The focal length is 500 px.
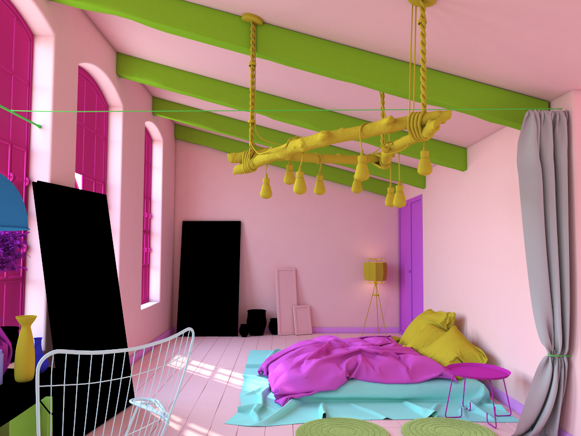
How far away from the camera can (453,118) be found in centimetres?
553

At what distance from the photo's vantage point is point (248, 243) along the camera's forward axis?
32.8ft

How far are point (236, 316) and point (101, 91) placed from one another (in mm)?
4834

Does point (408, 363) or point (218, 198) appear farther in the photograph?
point (218, 198)

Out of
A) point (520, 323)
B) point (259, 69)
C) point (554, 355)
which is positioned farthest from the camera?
point (259, 69)

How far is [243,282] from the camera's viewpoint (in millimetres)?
9959

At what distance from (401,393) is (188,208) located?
6.05 metres

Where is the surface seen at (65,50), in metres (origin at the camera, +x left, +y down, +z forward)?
(2.19, -1.69, 4.89)

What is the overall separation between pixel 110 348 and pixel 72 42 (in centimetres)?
310

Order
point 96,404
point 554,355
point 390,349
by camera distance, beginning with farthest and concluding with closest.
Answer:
point 390,349 > point 96,404 > point 554,355

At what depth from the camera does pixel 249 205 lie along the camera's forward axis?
10047 millimetres

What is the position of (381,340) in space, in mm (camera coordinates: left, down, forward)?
(-1237, 1590, 6834)

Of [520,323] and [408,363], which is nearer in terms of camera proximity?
[520,323]

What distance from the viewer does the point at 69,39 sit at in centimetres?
498

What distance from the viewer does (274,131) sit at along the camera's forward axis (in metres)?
8.26

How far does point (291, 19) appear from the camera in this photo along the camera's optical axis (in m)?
4.24

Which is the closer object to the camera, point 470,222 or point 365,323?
point 470,222

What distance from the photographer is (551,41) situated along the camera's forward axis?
3.51 m

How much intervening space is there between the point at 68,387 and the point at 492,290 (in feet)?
14.5

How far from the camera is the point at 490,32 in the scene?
3603mm

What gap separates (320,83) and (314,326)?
5.66 meters

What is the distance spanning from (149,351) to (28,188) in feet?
13.7

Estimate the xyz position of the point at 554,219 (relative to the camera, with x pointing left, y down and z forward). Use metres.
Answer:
(-2.15, -0.03, 4.11)
